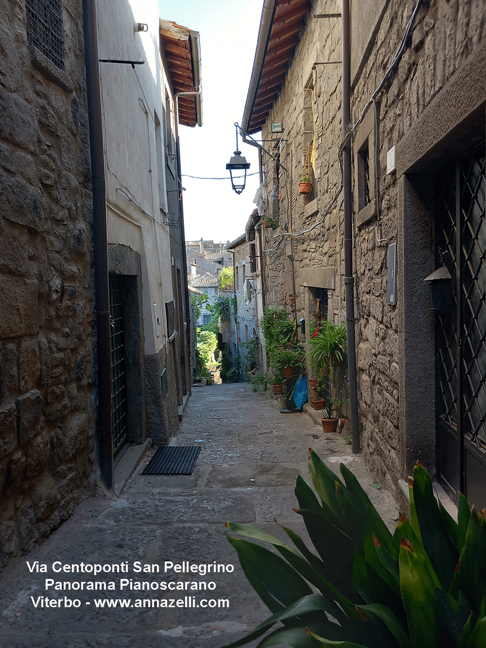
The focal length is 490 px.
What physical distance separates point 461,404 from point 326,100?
428cm

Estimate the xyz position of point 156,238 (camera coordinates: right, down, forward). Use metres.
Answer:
(-1.10, -1.08, 6.27)

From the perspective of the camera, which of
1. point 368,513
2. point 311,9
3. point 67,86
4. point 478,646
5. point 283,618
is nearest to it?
point 478,646

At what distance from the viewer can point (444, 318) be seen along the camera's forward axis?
279cm

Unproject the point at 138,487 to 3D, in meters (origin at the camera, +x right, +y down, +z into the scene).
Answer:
(-0.81, 1.26, 3.80)

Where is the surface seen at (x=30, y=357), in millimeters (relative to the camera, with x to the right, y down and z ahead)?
(-1070, 169, 2494)

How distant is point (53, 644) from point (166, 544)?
871mm

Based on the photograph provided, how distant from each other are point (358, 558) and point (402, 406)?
1.72 meters

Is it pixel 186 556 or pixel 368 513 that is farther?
pixel 186 556

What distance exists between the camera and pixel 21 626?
1.92 metres

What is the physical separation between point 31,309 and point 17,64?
1.18 metres

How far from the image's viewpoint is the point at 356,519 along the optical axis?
1.72 metres

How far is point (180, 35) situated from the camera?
7.60 m

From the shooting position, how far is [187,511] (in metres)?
3.17

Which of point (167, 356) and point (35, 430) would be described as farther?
point (167, 356)

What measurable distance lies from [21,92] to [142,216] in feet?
9.51

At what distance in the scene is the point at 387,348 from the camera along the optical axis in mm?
3455

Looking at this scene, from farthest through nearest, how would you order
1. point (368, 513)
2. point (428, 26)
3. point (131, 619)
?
point (428, 26) > point (131, 619) > point (368, 513)

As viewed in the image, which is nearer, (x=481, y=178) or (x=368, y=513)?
(x=368, y=513)

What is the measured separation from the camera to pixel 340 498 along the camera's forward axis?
1.74 m

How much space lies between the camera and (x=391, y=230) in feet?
10.6

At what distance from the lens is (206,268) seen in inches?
1695

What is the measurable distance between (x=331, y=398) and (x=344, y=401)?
0.39 meters
